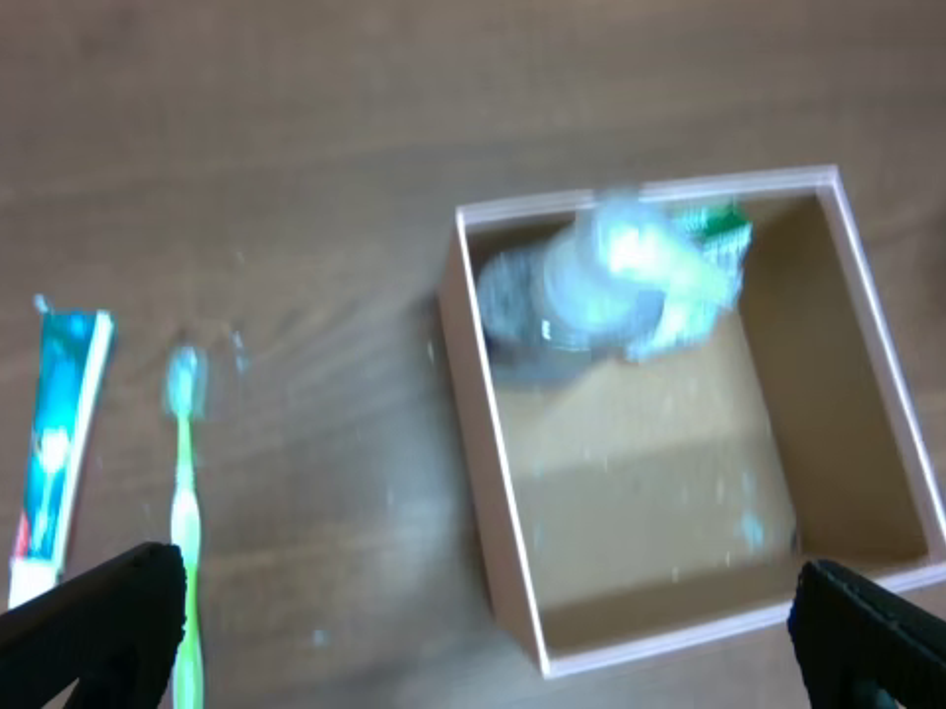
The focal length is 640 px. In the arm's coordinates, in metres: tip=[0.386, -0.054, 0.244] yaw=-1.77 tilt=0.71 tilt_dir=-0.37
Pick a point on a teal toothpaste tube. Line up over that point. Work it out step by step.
Teal toothpaste tube: pixel (75, 331)
Going straight down, the gripper lands at: (410, 532)
Gap right in the picture ~ -0.177 m
Gap up in the picture ~ 0.100 m
Picture right, in the arm's axes = (cos(yaw), sin(yaw)) = (cos(-1.77), sin(-1.77)) = (-0.198, -0.980)
Picture up, in the arm's axes = (-sin(yaw), cos(yaw)) = (0.980, -0.198)
Move = gap right * picture right + gap up * picture up = -0.177 * (-0.198, -0.980) + 0.100 * (0.980, -0.198) = (0.133, 0.154) m
Goal = tip + move = (0.386, -0.054) + (0.133, 0.154) = (0.519, 0.100) m
Distance to move = sqrt(0.133**2 + 0.154**2) = 0.203 m
Lined up already (within 0.02 m)? 0.203 >= 0.02, so no
